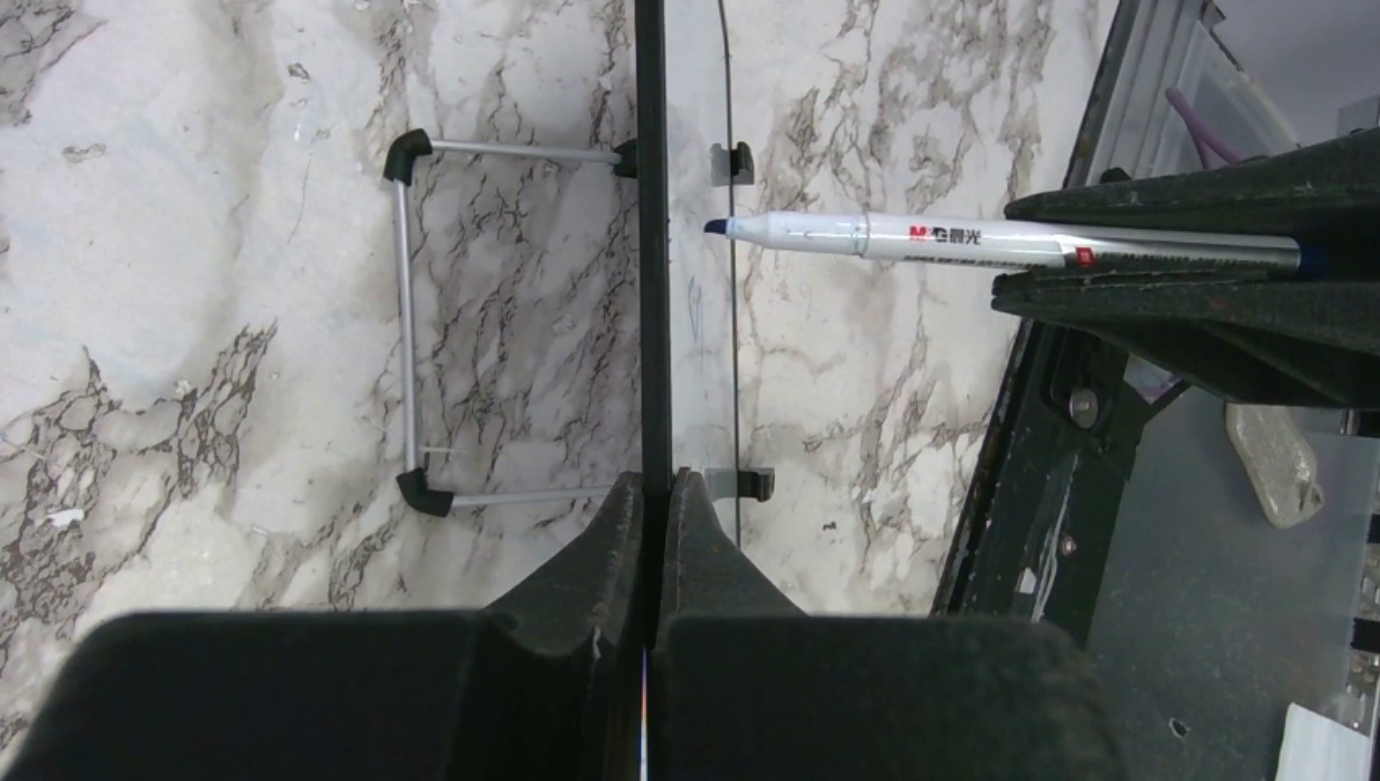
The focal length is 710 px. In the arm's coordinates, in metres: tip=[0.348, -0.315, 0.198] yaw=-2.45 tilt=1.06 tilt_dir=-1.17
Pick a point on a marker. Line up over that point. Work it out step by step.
Marker: pixel (1013, 244)
Where the gripper would land: (494, 486)
Offset right in the image: about 0.061 m
Offset up in the image: about 0.050 m
Image right, in the arm's axes = (cos(yaw), sin(yaw)) = (cos(-2.45), sin(-2.45)) = (-0.770, -0.638)
Image up, in the arm's axes = (-sin(yaw), cos(yaw)) = (0.638, -0.770)
Move = offset right * image right + offset up * image up = 0.061 * (-0.770, -0.638) + 0.050 * (0.638, -0.770) = (-0.015, -0.077) m
Goal = tip + move = (0.348, -0.315) + (-0.015, -0.077) = (0.333, -0.392) m
Distance to move = sqrt((-0.015)^2 + (-0.077)^2) = 0.078 m
Already lined up (within 0.02 m)? 0.078 >= 0.02, so no
